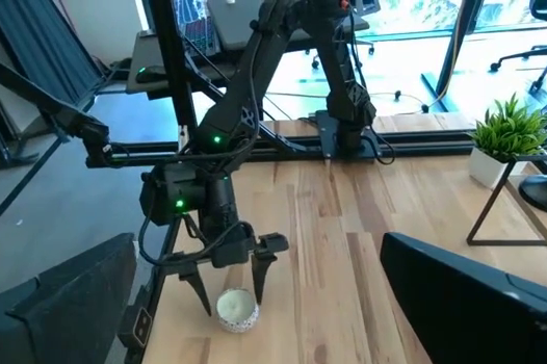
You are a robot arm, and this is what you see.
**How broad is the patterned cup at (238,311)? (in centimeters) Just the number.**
6.1

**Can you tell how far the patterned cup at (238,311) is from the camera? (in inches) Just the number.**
19.4

